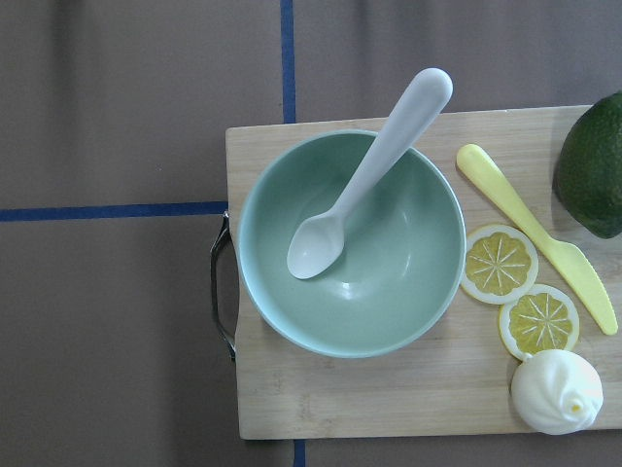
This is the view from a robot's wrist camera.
From where the picture was taken, the green bowl @ <389, 291> is about 0.303m away.
The distance from the camera to the cutting board @ <389, 399> comes out to 0.337m.
The cutting board @ <389, 399> and the green bowl @ <389, 291> sit about 0.092m from each other.
Point <87, 279> appears at a camera distance of 0.366m.
The estimated distance from point <156, 52> to point <190, 87> is 0.040m.
Point <289, 287> lies at a distance from point <273, 27> of about 0.207m.
Point <190, 87> lies at roughly 0.361m from the camera.
In camera coordinates, point <243, 61> has a depth of 0.359m.
